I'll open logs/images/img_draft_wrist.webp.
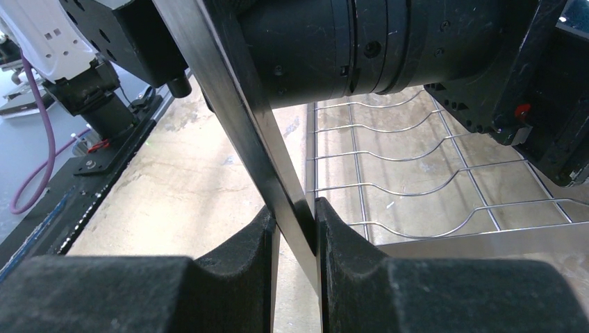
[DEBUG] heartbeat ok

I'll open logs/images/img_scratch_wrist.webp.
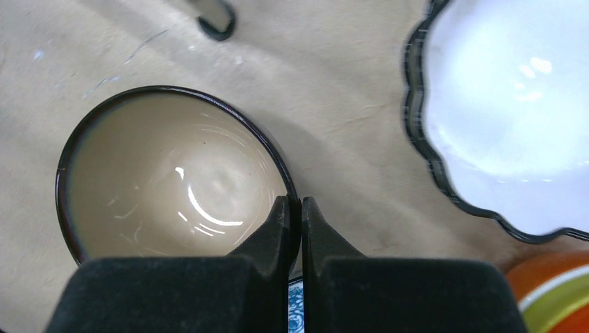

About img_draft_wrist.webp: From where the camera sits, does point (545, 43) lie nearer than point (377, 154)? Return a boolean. True
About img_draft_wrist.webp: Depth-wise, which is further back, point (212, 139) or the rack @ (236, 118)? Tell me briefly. Probably point (212, 139).
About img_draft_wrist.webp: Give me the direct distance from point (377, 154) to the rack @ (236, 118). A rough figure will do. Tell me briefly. The distance is about 0.27 m.
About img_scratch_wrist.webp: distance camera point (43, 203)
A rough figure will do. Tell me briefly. It's roughly 0.22 m from the lens.
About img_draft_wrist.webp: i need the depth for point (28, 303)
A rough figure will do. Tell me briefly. Maybe 0.03 m.
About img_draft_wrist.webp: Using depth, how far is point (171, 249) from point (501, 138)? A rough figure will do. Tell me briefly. approx 0.31 m
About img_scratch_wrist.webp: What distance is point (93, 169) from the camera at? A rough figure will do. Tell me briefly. 0.16 m, roughly.
